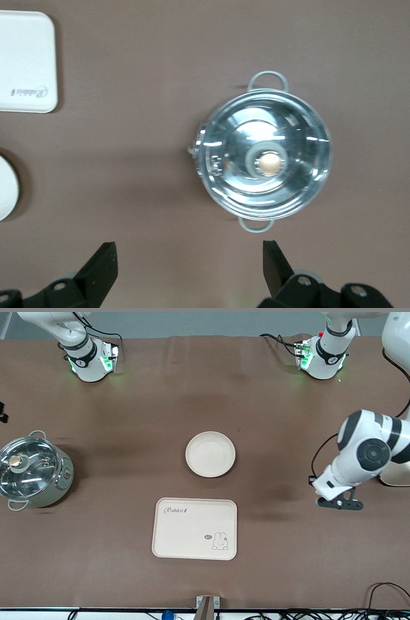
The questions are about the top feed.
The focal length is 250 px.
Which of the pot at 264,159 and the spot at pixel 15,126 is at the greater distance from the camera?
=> the spot at pixel 15,126
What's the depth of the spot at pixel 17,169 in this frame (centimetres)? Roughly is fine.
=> 61 cm, roughly.
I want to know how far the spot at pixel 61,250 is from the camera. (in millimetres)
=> About 638 mm from the camera.
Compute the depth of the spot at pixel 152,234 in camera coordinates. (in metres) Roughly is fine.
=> The spot at pixel 152,234 sits about 0.62 m away.
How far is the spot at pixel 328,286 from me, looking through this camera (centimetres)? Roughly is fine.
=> 62 cm from the camera.
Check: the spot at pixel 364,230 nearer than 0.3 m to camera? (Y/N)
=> N
